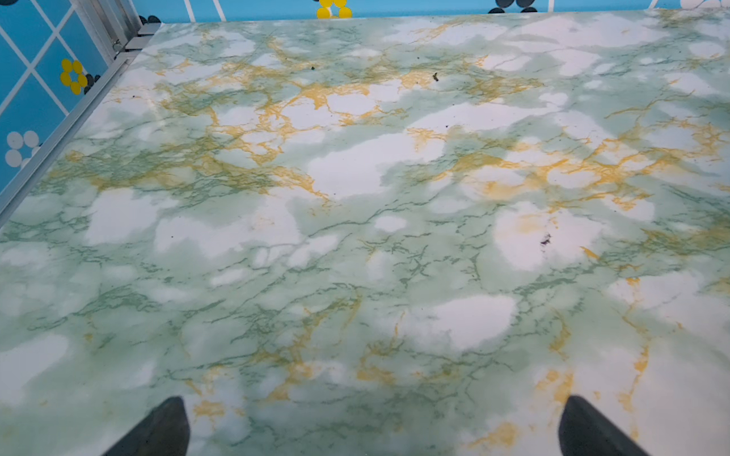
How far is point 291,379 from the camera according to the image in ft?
0.569

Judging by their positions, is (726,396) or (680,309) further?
(680,309)

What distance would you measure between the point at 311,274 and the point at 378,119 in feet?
0.413

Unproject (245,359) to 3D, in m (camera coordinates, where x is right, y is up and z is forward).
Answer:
(-0.054, -0.055, 0.180)

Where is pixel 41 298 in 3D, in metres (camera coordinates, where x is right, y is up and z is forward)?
(-0.168, -0.033, 0.203)

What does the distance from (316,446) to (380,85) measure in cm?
23.5

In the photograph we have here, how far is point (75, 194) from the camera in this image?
0.245 meters

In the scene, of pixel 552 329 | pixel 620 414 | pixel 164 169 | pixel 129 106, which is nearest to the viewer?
pixel 620 414

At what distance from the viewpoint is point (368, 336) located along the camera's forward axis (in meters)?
0.183

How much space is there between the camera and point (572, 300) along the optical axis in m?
0.186

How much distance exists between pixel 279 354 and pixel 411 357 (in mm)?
60

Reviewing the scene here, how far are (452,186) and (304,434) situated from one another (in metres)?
0.147

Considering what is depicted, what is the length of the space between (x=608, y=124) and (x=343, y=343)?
0.737 feet

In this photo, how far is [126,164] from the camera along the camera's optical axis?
26.0 cm

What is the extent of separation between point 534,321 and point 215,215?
0.182 metres

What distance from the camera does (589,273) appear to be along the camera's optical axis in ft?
0.635

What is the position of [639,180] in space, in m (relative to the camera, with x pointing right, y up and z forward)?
(0.166, 0.027, 0.226)

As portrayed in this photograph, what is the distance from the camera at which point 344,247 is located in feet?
0.694

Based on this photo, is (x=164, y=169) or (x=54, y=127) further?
(x=54, y=127)

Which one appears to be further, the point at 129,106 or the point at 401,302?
the point at 129,106

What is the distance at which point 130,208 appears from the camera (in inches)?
9.29

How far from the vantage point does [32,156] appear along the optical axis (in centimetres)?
33.9

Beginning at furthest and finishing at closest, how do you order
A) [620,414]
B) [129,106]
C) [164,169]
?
[129,106] → [164,169] → [620,414]
